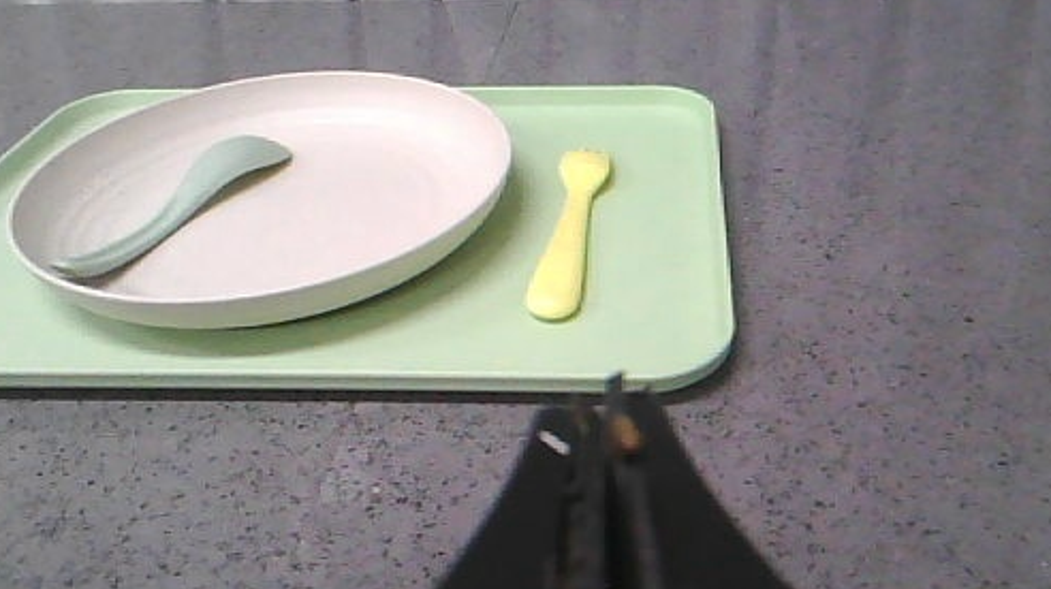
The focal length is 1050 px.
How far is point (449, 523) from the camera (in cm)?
33.5
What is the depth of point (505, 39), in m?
0.72
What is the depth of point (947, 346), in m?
0.40
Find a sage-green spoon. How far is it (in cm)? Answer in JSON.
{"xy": [233, 156], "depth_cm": 52.8}
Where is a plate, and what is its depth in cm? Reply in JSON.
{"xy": [396, 176], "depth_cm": 53.3}
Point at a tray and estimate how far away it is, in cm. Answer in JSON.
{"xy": [456, 327], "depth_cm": 42.3}
